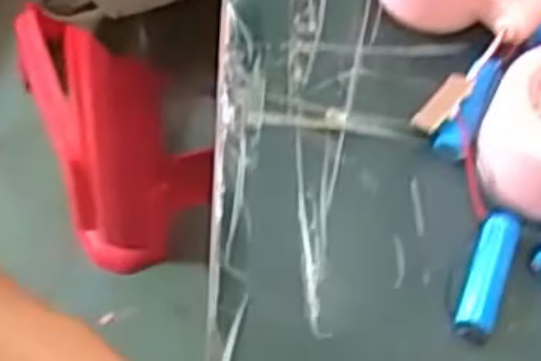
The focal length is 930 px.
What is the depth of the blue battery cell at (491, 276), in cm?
37.0
